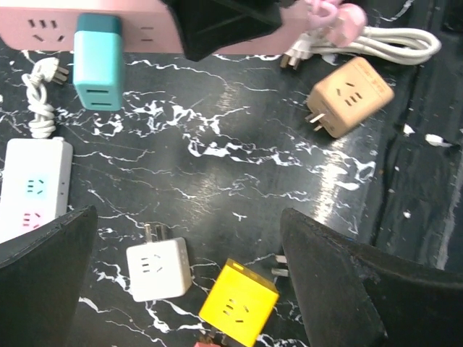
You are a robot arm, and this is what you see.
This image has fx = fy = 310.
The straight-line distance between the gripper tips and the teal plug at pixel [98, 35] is 0.114 m.
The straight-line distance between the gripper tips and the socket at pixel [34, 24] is 0.150 m.
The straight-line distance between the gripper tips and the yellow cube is 0.191 m.
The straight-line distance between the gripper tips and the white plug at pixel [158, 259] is 0.190 m.
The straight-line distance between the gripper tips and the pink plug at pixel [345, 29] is 0.255 m.
